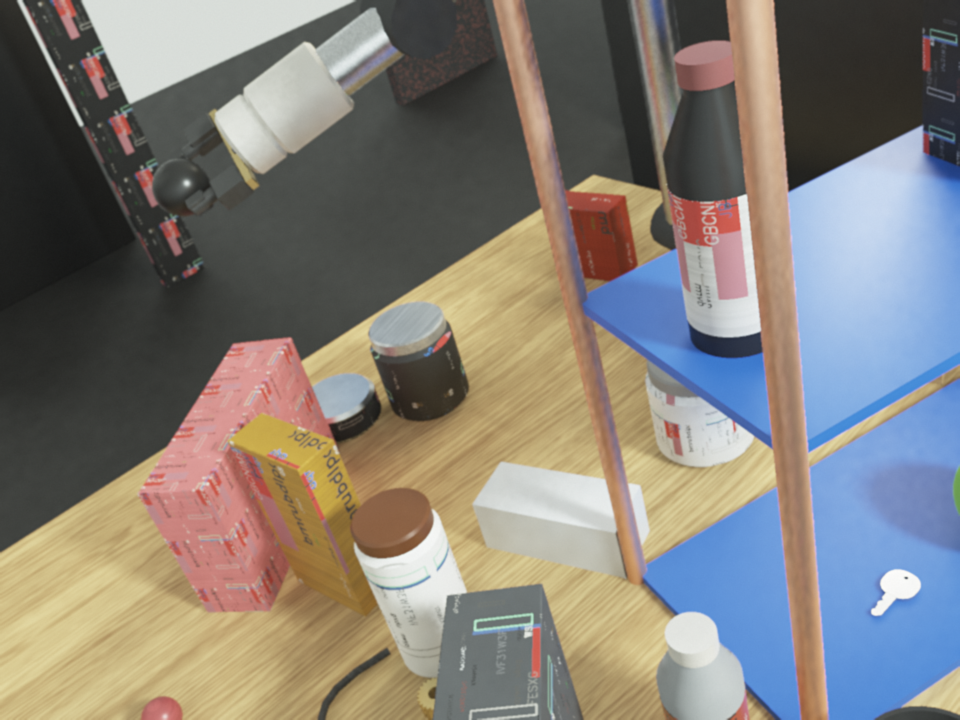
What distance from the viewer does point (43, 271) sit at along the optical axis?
3154mm

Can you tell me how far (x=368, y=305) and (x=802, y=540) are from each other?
6.936 feet

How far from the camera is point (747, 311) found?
0.54m

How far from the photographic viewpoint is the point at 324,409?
1.04 m

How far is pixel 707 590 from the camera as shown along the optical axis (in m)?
0.76

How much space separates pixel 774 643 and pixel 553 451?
30.2 cm

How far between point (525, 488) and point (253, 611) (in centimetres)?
26.5

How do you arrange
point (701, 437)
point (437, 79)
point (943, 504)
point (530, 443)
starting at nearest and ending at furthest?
point (943, 504) → point (701, 437) → point (530, 443) → point (437, 79)

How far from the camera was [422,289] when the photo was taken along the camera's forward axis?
126.7 cm

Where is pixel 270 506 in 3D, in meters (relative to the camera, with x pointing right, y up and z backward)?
(-0.174, -0.121, -0.821)

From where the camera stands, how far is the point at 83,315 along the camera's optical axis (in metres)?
2.94

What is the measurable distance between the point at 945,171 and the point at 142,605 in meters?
0.76

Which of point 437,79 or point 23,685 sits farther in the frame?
point 437,79

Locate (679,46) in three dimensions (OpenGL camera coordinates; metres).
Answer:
(0.180, 0.284, -0.896)

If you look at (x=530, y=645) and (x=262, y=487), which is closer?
(x=530, y=645)

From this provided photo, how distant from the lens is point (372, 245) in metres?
2.84

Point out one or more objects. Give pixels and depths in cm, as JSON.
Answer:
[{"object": "jar", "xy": [418, 361], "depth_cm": 98.7}, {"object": "ball", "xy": [178, 185], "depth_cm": 72.5}]

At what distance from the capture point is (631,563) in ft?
2.55
